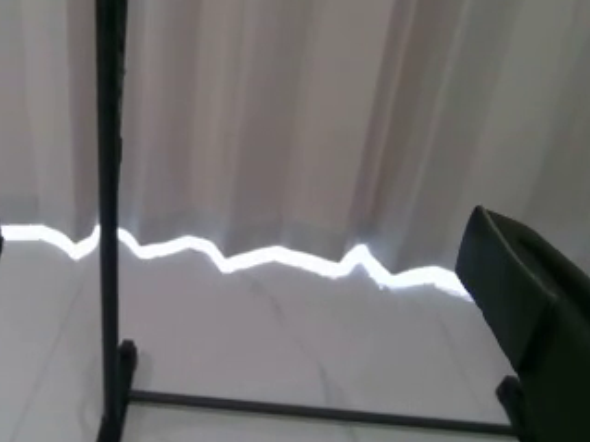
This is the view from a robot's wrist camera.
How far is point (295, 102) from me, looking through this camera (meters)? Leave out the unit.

1.215

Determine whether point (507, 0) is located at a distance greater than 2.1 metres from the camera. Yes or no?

No.

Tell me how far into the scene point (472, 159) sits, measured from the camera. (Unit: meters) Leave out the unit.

1.285

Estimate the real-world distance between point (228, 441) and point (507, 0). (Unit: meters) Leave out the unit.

0.880

